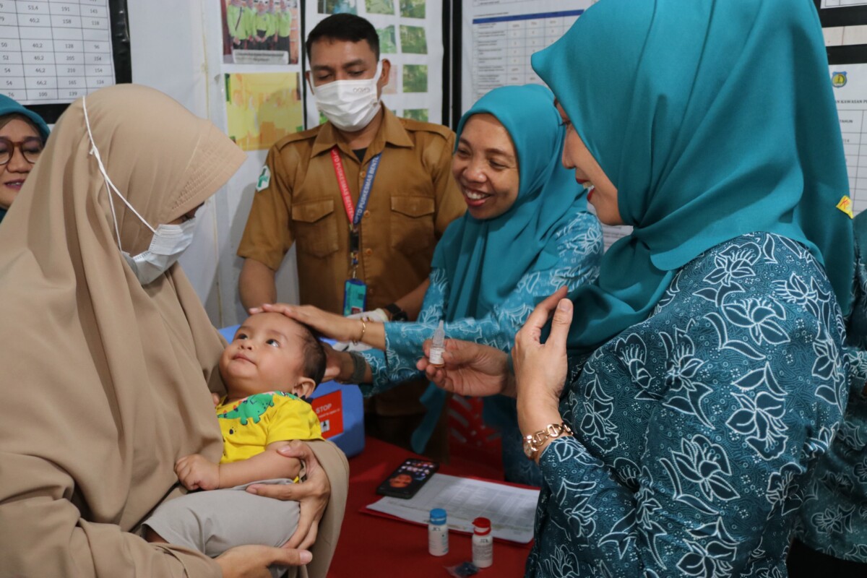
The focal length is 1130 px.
[request] What distance is the man wearing khaki uniform from the camera at? Use m. Format: JSON
[reply] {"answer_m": 2.42}
[request] Longest side of the gold bracelet at (543, 438) — how long? Use m. Format: JSON
[reply] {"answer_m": 0.06}
[request] How far does the camera sit from the gold bracelet at (543, 438)? Use m. Format: JSON
[reply] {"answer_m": 1.33}
[request] Any idea how wide the man wearing khaki uniform is? Use m. Format: JSON
[reply] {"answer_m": 0.46}
